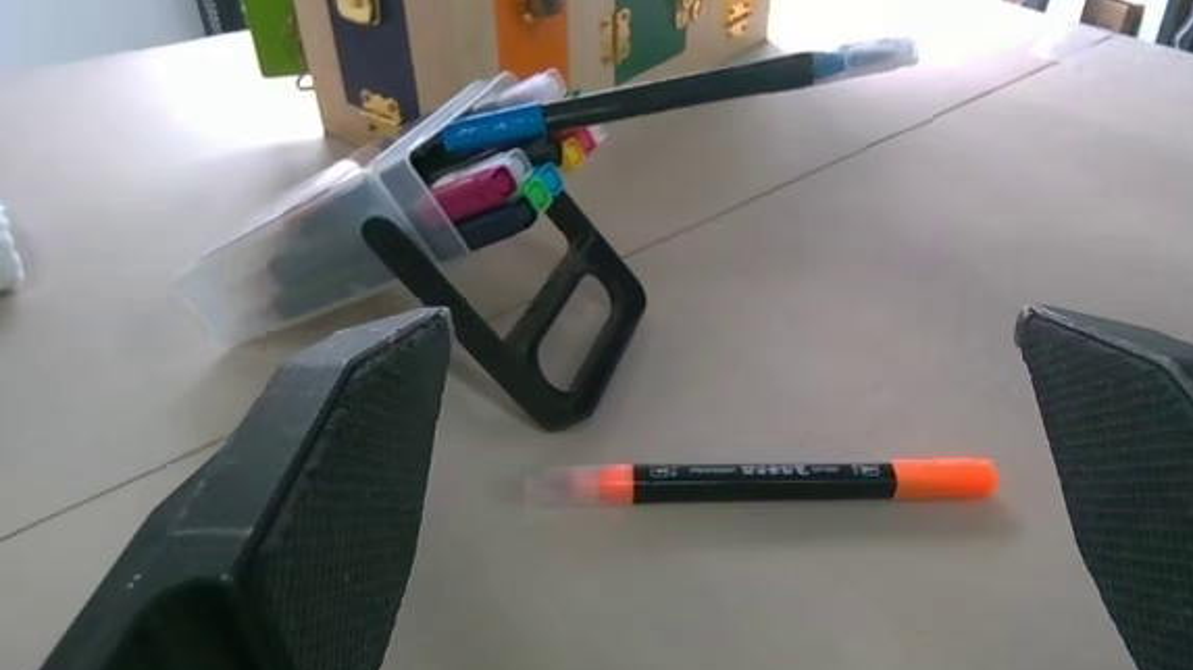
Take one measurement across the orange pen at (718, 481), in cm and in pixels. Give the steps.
Actual size ≈ 13.9 cm
Edges: (540, 483), (998, 478)
Apparent size = √((998 − 540)² + (483 − 478)²) = 458 px
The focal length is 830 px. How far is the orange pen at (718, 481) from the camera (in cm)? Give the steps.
Distance = focal length × actual size / apparent size = 830 × 13.9 / 458 = 25.2 cm
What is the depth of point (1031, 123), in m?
0.49
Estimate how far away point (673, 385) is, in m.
0.29
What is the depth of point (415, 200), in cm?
23.8
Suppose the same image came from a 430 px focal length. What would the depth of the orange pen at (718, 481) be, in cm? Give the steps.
Distance = focal length × actual size / apparent size = 430 × 13.9 / 458 = 13.1 cm
